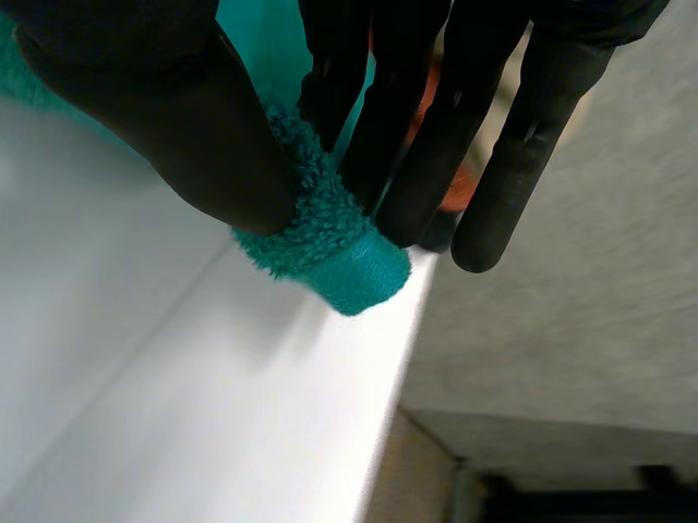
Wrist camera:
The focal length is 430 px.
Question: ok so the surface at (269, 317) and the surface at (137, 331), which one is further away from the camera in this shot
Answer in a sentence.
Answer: Between the surface at (269, 317) and the surface at (137, 331), the more distant from the lens is the surface at (269, 317).

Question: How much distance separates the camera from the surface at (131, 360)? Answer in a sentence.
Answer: From the viewpoint of this photo, the surface at (131, 360) is 16.3 cm away.

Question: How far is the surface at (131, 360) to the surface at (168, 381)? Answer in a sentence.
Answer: The distance of the surface at (131, 360) from the surface at (168, 381) is about 1.8 cm.

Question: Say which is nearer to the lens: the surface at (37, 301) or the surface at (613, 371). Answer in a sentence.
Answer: Of the surface at (613, 371) and the surface at (37, 301), the one nearer the lens is the surface at (37, 301).

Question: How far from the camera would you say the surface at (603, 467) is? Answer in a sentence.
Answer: The surface at (603, 467) lies at roughly 112.8 cm from the camera.

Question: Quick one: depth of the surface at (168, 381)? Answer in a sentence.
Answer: The surface at (168, 381) lies at roughly 17.2 cm from the camera.

